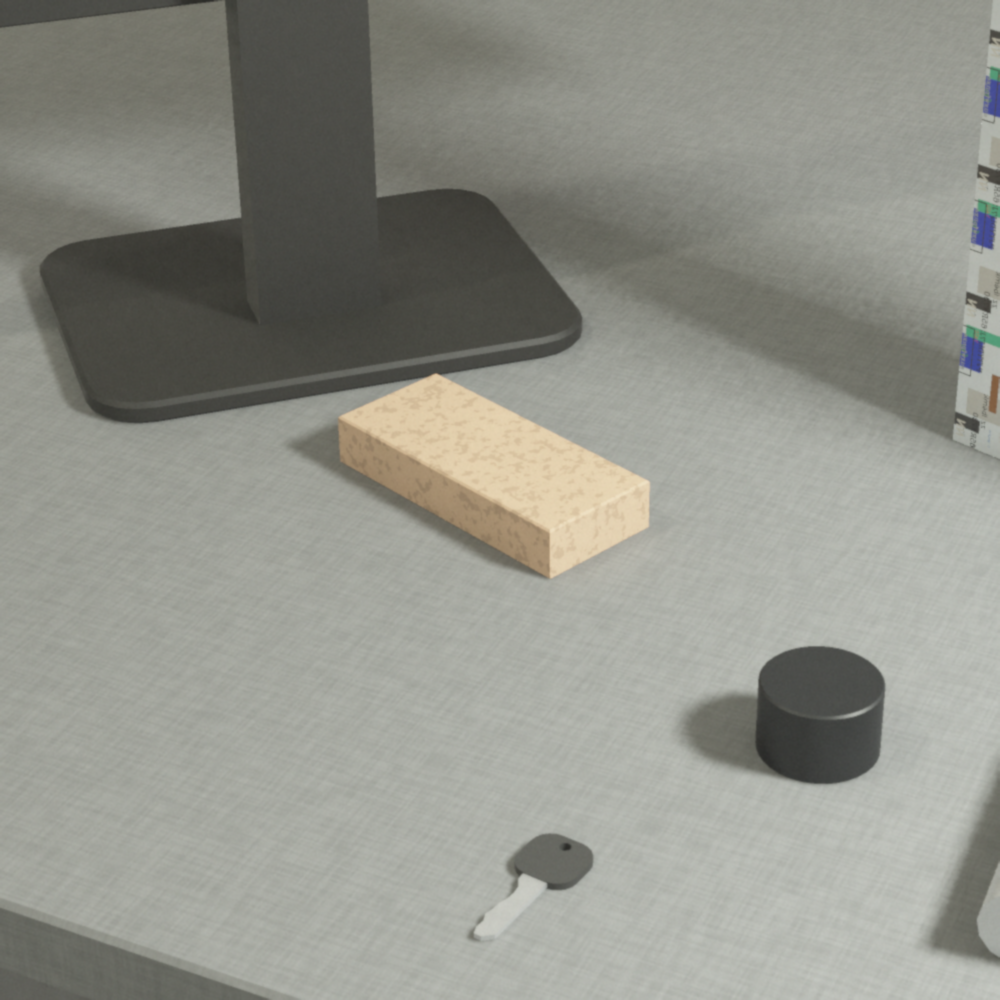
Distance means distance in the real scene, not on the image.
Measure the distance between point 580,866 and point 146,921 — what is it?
0.135 metres

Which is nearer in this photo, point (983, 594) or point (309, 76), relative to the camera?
point (983, 594)

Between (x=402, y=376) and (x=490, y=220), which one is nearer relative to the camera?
(x=402, y=376)

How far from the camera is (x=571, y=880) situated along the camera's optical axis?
77.0 centimetres

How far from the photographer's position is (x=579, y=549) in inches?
36.52

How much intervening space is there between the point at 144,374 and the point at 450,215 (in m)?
0.201

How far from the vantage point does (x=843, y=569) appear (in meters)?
0.926

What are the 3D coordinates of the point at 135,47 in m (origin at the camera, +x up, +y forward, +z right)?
(0.256, 1.404, -0.206)

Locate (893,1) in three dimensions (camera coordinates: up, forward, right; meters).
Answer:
(0.292, 1.450, 0.230)

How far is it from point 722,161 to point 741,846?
0.545m

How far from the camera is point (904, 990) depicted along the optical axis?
730 mm

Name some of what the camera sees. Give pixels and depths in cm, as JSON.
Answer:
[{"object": "box", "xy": [495, 474], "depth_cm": 94.7}, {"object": "cylinder", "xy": [819, 714], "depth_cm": 80.1}]

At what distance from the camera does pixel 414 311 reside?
43.00 inches

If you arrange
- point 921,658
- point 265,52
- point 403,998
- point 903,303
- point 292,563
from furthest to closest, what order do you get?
point 903,303
point 265,52
point 292,563
point 921,658
point 403,998

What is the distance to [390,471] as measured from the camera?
38.38 inches

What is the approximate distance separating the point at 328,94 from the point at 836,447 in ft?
0.848

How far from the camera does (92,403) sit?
40.70 inches

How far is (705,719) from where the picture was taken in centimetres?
84.6
